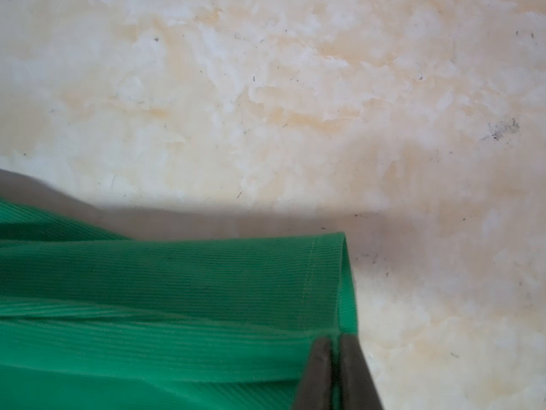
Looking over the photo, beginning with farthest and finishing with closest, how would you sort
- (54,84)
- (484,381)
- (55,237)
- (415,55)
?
(54,84)
(55,237)
(415,55)
(484,381)

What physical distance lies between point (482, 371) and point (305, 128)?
18.2 centimetres

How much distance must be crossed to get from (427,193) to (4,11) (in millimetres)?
308

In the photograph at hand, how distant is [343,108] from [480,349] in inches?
6.65

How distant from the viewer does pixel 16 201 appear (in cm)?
22.0

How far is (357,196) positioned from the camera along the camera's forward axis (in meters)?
0.182

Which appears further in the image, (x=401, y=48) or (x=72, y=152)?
(x=72, y=152)

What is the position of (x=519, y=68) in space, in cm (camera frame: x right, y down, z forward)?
(17.1, -9.0, 16.9)

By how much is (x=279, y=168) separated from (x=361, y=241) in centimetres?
6.9

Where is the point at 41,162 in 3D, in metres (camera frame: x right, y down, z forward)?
(-0.142, -0.026, 0.221)

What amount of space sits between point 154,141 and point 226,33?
0.085 m

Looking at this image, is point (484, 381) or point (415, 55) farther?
point (415, 55)

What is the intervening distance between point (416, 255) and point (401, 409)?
86 millimetres

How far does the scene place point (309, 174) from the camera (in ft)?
0.621

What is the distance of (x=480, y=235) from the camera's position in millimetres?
166

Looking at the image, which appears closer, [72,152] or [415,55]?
[415,55]

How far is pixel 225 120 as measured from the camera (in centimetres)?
20.3

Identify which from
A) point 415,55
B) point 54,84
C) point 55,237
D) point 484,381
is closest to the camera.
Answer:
point 484,381

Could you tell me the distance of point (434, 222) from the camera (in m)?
0.172

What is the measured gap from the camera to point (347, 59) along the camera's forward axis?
0.192 metres

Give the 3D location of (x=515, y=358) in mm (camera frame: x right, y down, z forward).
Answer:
(150, 90, 156)

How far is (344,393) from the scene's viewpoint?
69 mm

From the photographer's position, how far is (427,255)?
6.73 inches
